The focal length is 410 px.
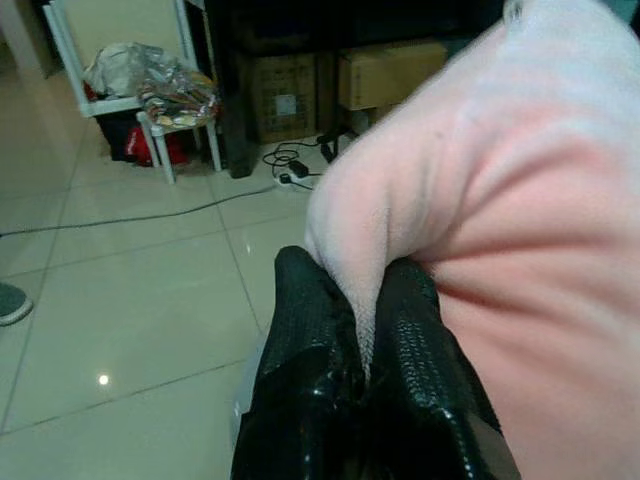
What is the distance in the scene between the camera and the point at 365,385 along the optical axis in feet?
0.207

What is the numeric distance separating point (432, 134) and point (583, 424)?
0.068m

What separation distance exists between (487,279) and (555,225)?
0.060ft

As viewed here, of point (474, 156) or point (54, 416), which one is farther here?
point (54, 416)

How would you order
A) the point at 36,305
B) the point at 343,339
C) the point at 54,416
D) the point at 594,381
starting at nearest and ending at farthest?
1. the point at 343,339
2. the point at 594,381
3. the point at 54,416
4. the point at 36,305

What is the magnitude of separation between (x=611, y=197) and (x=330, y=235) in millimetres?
61

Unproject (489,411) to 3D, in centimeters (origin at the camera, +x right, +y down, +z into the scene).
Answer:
(2.4, 2.5, 5.8)

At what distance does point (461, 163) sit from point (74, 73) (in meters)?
1.985

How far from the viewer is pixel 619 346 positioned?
83 mm

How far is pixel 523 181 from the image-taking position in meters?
0.090

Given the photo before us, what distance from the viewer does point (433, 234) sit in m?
0.089

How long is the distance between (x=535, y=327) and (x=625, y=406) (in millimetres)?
21

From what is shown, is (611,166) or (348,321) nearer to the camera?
(348,321)

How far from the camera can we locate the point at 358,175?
84mm

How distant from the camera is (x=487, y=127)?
9.3cm

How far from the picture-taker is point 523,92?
101 millimetres

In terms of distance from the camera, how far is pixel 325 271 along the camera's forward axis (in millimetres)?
78

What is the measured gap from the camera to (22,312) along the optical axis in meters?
1.117

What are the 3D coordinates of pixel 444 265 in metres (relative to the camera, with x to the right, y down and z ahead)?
(0.029, 0.007, 0.095)

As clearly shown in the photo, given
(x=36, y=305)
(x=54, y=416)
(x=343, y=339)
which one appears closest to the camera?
(x=343, y=339)

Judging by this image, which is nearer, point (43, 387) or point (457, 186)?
point (457, 186)

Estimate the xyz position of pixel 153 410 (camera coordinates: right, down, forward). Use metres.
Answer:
(-0.370, 0.379, 0.889)

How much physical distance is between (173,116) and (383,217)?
161.2cm
